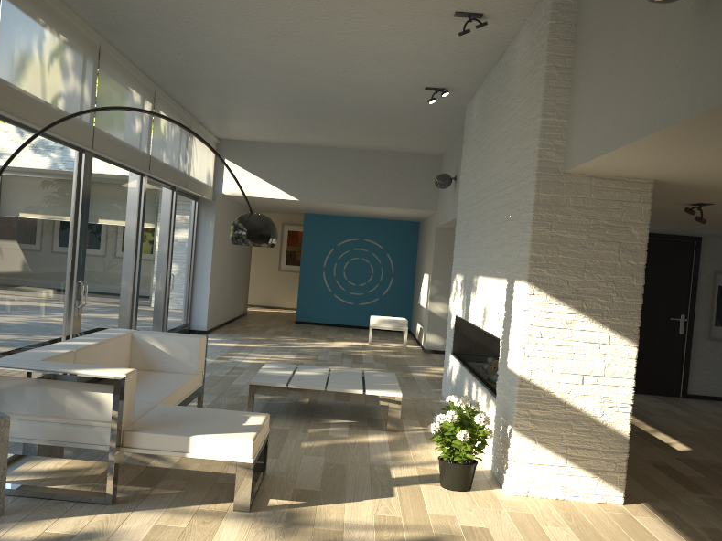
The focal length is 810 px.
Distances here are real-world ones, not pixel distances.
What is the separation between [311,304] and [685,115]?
43.3 ft

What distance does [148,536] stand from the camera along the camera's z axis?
364 cm

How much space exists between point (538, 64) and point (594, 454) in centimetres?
239

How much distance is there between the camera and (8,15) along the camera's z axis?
5.05 meters

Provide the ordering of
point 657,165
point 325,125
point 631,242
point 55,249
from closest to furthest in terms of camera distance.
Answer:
point 657,165 < point 631,242 < point 55,249 < point 325,125

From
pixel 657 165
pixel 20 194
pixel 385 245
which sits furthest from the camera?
pixel 385 245

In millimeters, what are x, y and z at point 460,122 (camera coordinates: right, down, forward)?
(1169, -1735, 9619)

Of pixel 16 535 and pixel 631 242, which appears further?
pixel 631 242

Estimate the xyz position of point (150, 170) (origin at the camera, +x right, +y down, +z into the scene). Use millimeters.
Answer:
(-2285, -1087, 8743)

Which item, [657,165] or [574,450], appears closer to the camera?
[657,165]

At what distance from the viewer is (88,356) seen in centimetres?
511

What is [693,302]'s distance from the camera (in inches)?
389

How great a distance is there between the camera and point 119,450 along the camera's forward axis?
161 inches

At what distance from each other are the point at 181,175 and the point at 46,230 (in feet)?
14.0

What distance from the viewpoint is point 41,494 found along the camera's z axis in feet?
13.2

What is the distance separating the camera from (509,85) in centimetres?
604

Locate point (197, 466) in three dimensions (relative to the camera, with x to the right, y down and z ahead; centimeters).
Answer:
(-84, 100, 411)

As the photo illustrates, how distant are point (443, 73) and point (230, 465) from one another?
4.40 m

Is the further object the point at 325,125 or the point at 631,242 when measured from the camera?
the point at 325,125

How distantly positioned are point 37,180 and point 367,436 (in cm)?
311

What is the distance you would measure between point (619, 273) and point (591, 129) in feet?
3.25

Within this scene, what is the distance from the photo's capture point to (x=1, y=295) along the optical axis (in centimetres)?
540

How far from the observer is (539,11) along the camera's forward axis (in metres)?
5.16
